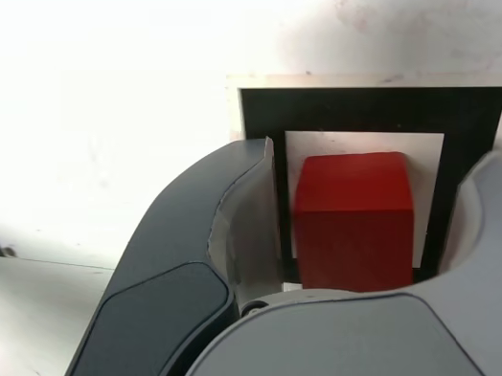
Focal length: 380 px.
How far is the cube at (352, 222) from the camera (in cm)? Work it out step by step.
Physical size ≈ 3.9 cm
Opposite edges: (293, 225), (413, 220)
Size in pixels = √((413 − 293)² + (225 − 220)²) = 120 px
Depth = focal length × physical size / size in pixels = 380 × 3.9 / 120 = 12.3 cm
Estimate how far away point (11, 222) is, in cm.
21.9
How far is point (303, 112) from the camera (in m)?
0.149
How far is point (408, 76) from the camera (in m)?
0.134
